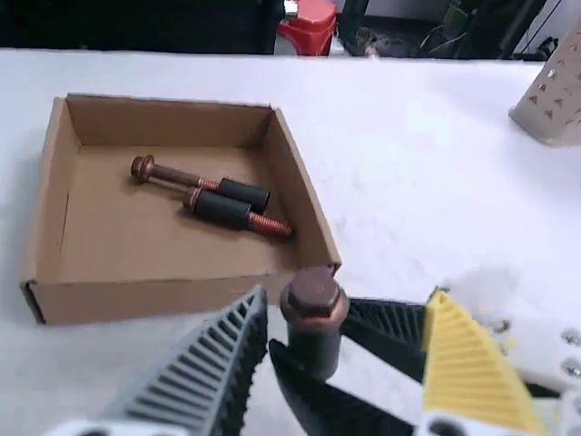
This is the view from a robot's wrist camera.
From where this photo was taken, how far away is the surface at x=516, y=189? Report lengths in m. Tell me briefly.
=> 0.361 metres, roughly.
how far away is the surface at x=60, y=401 from the camera in this shot
Report lengths in m. Tell me briefly.
=> Around 0.193 metres.
How distant is the surface at x=537, y=242 from the surface at x=307, y=227? Report lengths in m. Tell me briefly.
=> I'd say 0.188 metres.
Depth reading at the surface at x=307, y=227? Report lengths in m. Tell me briefly.
=> The depth is 0.272 metres.
distance from camera to the surface at x=136, y=191? Report lengths in m. Tell me briefly.
=> 0.290 metres from the camera.
